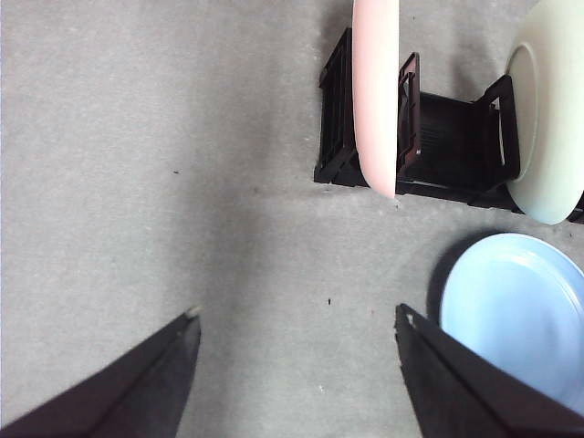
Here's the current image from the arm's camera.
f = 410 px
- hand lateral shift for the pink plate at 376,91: Right: 5 centimetres.
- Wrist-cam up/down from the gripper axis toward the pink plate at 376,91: Up.
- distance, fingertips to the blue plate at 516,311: 37 centimetres.
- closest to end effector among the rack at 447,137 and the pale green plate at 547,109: The pale green plate.
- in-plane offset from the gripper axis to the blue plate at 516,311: Right: 22 centimetres / down: 16 centimetres.
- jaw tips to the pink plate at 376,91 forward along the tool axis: 16 centimetres.
